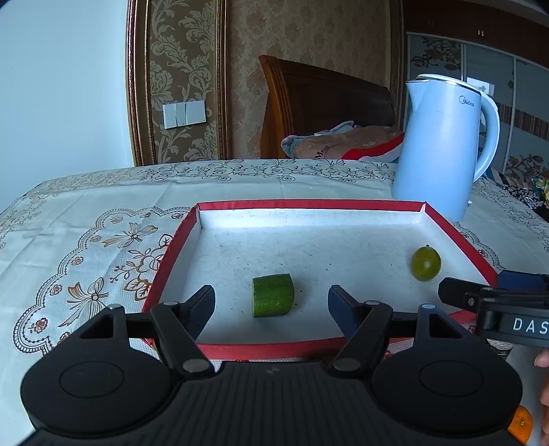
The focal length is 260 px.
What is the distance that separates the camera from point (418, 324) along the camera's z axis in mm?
76

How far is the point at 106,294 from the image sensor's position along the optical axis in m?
0.21

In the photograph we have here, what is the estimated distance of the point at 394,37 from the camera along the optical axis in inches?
77.23

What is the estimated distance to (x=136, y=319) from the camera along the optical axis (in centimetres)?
8.6

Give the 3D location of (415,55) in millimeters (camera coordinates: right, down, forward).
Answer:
(1957, -2367, 2498)

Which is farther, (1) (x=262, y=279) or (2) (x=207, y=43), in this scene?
(2) (x=207, y=43)

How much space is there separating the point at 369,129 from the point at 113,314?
1.68 m

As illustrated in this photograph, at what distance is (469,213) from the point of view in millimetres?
379

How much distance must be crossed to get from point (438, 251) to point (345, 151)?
2.796 feet

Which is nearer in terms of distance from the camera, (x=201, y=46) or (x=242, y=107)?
(x=201, y=46)

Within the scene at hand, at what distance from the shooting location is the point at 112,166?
749 millimetres

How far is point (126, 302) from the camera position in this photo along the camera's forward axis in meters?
0.20

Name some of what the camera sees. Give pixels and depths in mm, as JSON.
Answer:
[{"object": "green cucumber chunk", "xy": [273, 299], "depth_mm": 183}, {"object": "pale tablecloth", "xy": [86, 240], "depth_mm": 286}, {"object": "shallow tray", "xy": [275, 350], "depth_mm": 146}, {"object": "tomato", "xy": [425, 263], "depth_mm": 218}]

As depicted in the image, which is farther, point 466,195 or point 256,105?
point 256,105

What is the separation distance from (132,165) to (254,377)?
2.955 ft

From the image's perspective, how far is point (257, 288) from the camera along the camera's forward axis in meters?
0.19

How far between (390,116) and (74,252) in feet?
8.65

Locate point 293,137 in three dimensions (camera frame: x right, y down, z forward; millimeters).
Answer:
(99, -416, 1129)
